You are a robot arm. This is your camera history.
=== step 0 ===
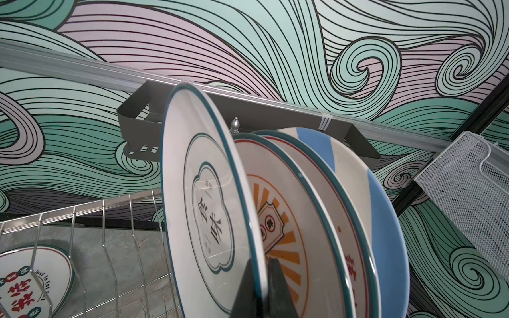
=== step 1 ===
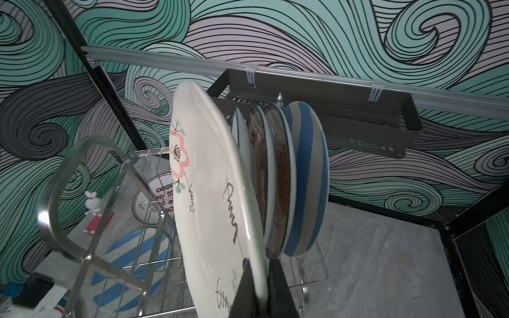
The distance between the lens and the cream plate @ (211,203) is 17.0 centimetres.
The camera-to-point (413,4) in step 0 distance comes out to 31.6 centimetres.
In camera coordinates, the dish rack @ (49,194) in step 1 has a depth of 22.4 centimetres.
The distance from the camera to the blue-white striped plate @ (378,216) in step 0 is 12.9 centimetres.
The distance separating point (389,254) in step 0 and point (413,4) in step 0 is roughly 40.6 centimetres.
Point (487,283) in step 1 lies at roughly 46.9 centimetres from the camera.
